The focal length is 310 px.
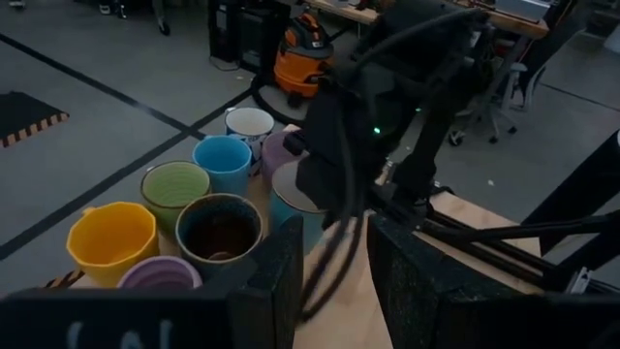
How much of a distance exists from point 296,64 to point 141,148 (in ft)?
4.31

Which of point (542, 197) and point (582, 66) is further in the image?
point (582, 66)

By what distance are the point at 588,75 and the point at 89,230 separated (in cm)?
589.6

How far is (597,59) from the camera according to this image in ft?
15.95

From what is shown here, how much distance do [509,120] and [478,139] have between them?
0.52m

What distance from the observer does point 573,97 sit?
3915 millimetres

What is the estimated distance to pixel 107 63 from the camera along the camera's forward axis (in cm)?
262.1

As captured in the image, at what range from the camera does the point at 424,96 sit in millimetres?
258

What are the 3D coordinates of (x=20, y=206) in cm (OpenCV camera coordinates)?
(-144.1, 14.5, 153.7)

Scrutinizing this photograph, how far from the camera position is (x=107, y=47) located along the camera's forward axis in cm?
281.6

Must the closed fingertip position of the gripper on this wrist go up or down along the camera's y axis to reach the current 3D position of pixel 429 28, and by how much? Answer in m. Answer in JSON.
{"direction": "up", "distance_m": 0.138}

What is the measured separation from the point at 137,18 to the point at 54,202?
8.501 ft

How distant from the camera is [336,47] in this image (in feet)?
11.56

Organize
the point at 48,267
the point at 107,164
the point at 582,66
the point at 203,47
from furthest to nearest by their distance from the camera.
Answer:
the point at 582,66, the point at 203,47, the point at 107,164, the point at 48,267

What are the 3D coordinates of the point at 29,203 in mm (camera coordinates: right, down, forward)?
(-1422, 128, 1563)

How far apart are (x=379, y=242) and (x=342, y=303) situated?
55.3cm

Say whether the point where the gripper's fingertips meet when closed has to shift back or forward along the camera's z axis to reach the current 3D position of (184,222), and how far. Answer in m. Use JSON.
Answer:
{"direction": "forward", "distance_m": 0.265}

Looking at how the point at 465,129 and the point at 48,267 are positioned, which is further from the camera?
the point at 465,129

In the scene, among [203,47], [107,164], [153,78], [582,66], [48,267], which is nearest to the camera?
[48,267]

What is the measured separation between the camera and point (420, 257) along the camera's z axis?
7.3 cm

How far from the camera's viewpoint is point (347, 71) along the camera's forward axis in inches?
9.07

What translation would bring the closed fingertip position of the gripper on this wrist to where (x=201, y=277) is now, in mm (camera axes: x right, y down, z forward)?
(-132, 91, 234)

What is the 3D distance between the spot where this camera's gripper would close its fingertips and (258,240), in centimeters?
27.1

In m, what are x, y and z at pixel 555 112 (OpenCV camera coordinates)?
(2.738, -0.727, 3.489)

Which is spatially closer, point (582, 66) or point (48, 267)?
point (48, 267)

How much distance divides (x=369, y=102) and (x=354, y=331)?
47.4cm

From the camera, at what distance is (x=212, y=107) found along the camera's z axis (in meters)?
2.44
